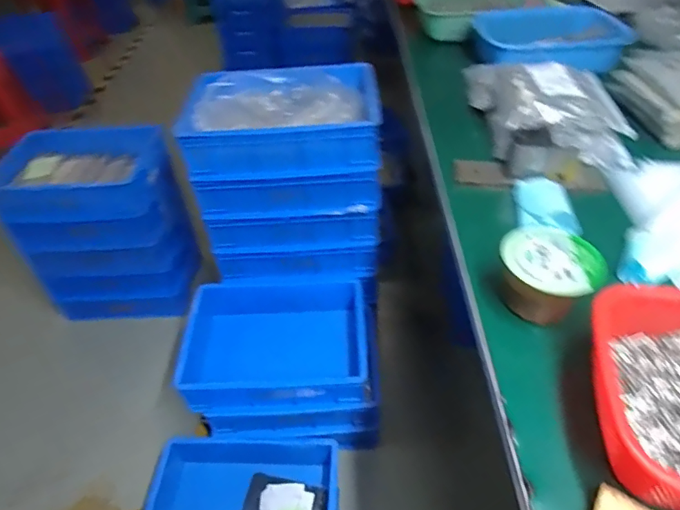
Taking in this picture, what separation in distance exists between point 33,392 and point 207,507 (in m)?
0.98

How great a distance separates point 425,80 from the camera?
47.72 inches

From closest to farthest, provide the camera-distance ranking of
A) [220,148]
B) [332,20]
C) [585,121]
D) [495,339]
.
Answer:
[495,339]
[585,121]
[220,148]
[332,20]

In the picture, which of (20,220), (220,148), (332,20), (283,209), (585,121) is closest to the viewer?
(585,121)

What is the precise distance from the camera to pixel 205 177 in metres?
1.02

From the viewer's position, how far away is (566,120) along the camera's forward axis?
75.4 cm

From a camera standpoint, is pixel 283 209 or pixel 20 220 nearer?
pixel 283 209

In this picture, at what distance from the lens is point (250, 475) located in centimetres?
112.1

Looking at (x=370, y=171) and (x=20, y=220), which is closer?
(x=370, y=171)

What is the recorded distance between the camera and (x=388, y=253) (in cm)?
173.4

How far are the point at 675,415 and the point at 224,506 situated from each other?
948mm

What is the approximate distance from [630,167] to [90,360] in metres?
1.76

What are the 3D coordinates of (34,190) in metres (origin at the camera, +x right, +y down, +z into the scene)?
(-0.779, -0.164, 1.245)

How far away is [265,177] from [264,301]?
36.6 cm

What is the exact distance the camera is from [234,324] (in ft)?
4.18

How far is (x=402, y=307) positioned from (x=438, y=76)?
74.4 cm

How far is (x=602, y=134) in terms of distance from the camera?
74.7 centimetres

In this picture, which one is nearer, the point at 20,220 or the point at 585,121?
the point at 585,121

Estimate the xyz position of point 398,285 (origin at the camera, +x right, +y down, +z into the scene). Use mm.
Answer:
(201, 106, 1653)

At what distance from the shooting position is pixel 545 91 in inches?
29.74

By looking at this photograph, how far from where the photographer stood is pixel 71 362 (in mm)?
1732

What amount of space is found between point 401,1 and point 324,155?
1.795 ft

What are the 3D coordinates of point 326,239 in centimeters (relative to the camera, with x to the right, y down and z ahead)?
(-3.2, -3.4, 113.2)
